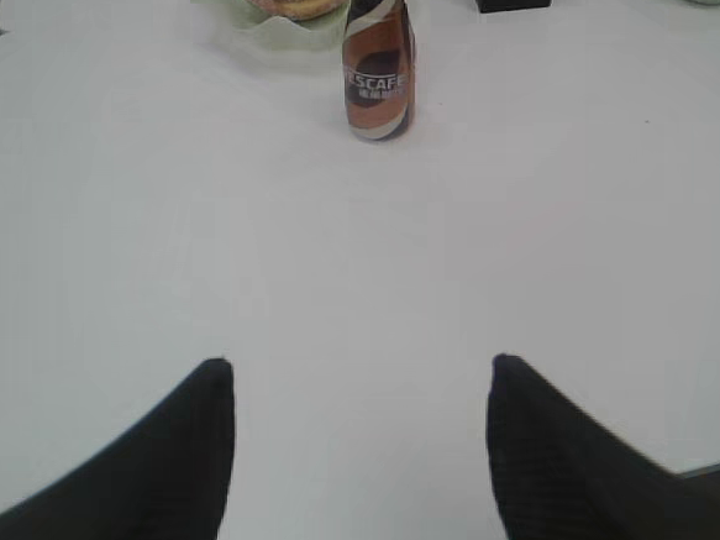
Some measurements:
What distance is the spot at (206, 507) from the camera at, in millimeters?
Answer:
103 mm
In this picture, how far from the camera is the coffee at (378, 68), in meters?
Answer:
0.445 m
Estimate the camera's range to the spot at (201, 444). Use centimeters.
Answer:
9.9 cm
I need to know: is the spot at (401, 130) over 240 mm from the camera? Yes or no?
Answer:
yes
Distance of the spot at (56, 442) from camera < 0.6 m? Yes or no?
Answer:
yes
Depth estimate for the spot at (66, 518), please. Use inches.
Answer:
2.7 in
